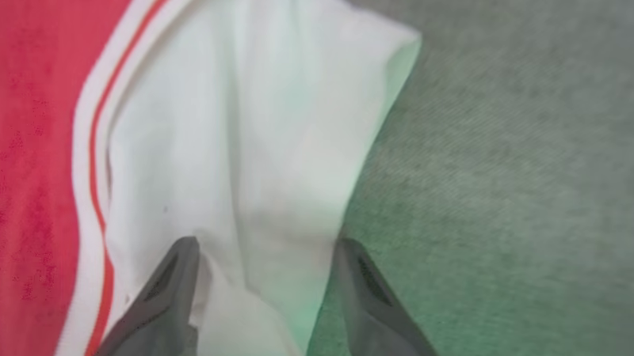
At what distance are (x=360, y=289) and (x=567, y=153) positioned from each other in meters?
0.068

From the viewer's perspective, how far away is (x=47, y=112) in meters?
0.115

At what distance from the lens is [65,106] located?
0.114 metres

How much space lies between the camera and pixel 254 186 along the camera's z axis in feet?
0.357

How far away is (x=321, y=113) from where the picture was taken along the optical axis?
10.8 centimetres

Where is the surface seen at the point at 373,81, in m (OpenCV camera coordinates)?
(0.015, -0.026, 0.108)

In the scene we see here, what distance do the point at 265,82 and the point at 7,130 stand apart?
0.288 feet

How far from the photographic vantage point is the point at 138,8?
4.29 inches

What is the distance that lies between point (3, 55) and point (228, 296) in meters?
0.108

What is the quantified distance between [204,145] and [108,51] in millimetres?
42

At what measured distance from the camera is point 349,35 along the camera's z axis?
10.7 centimetres

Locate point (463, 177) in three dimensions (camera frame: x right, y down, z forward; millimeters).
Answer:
(39, 0, 114)

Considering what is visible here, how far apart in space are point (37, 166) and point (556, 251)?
0.501 feet

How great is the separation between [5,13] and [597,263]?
0.626 ft

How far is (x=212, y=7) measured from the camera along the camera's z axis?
0.353ft

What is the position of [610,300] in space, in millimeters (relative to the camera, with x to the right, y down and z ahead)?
(75, 31, 111)

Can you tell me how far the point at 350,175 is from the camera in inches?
4.30

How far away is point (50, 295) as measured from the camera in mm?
113
